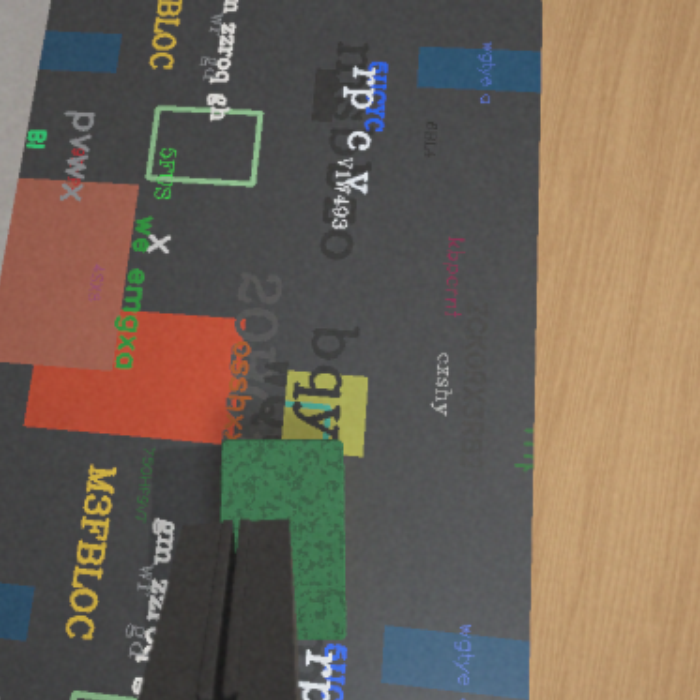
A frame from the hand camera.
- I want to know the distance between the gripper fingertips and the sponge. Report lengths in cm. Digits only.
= 25.3
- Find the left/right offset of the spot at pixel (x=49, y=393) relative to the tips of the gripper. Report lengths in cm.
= left by 13.5
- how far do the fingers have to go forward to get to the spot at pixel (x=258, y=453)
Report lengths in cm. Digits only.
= 24.2
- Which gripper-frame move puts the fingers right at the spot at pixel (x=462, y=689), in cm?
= right by 10.8 / down by 21.2 / forward by 20.8
